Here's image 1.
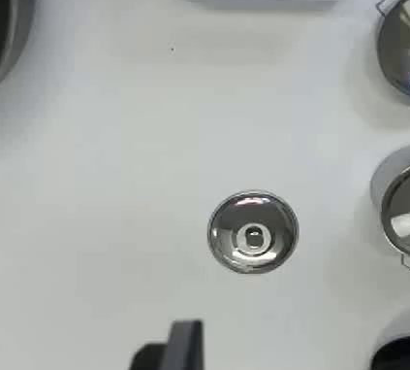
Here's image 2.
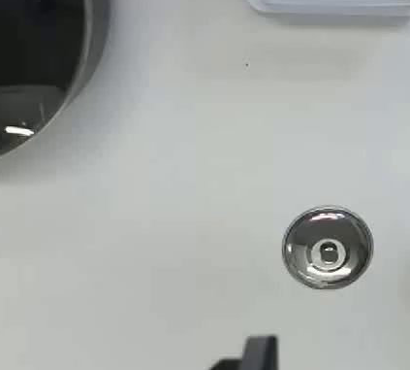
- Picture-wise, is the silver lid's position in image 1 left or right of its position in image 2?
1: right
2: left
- 2
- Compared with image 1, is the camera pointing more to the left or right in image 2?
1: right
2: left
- 2
